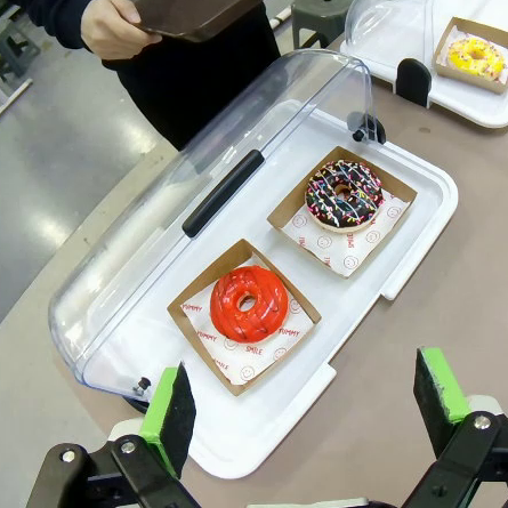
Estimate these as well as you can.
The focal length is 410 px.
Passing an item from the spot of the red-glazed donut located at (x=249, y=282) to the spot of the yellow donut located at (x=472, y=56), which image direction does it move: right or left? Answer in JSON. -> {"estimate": "right"}
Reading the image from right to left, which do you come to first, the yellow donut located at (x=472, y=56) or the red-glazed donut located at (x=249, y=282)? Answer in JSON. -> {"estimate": "the yellow donut"}
